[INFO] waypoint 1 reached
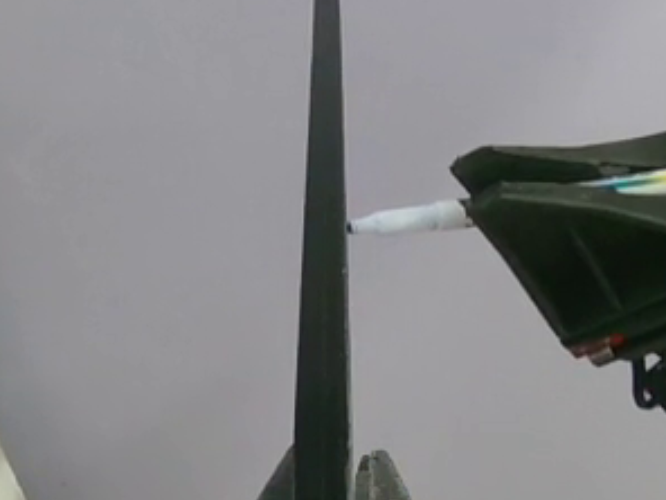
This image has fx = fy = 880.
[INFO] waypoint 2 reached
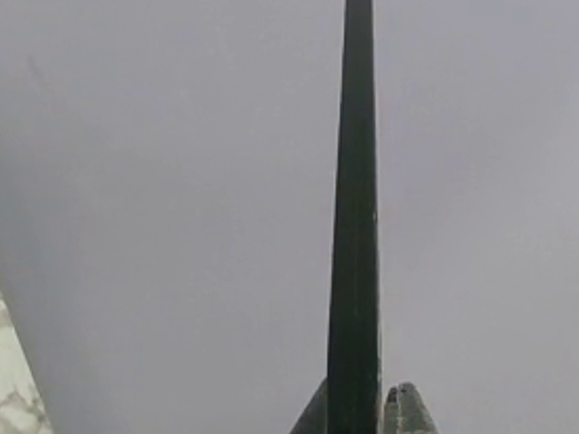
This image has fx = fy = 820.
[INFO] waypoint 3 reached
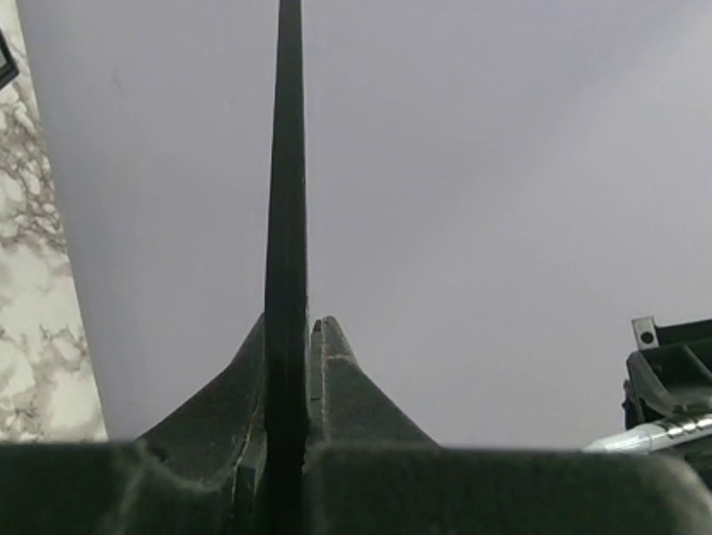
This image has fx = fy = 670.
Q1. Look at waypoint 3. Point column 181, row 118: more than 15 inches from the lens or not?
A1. Yes.

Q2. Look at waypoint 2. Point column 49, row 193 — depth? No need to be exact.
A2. 30 inches.

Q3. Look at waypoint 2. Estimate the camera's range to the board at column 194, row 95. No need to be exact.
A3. 30 inches.

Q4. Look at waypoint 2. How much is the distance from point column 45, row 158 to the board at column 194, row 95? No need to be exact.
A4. 6 inches.

